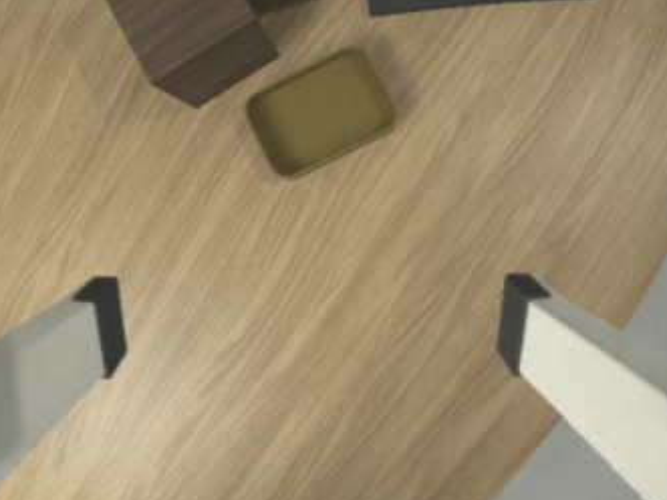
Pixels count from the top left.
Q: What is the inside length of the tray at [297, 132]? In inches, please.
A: 3.6
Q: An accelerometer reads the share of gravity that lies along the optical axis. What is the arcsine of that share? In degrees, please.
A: 84
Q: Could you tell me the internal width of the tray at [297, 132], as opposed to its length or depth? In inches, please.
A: 2.4
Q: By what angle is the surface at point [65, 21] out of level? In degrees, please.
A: 0
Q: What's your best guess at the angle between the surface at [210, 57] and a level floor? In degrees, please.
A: 89
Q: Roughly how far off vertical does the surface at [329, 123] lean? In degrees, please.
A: 90
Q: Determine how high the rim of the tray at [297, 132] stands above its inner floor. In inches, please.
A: 0.6
